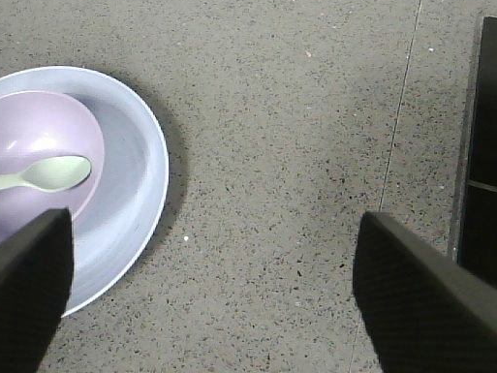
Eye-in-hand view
Which direction in the camera image, left or right, would you advise sending the gripper so it ends up nearer the spoon at (56, 173)?
left
In normalised coordinates running from -1 at the right edge to +1 at the left edge, is the spoon at (56, 173)'s horizontal coordinate positive or negative?
positive
